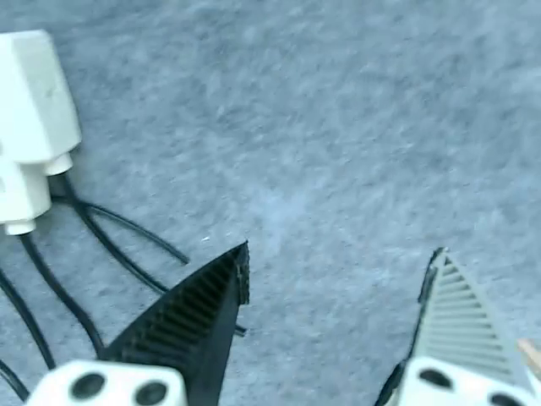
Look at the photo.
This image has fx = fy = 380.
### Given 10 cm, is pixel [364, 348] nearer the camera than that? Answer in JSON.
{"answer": false}

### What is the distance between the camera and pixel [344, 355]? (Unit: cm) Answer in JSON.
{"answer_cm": 22.7}

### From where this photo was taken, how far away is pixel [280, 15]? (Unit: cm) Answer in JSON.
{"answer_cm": 15.2}

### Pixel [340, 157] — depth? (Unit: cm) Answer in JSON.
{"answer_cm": 17.6}

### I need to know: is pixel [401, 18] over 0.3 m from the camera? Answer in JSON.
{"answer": false}

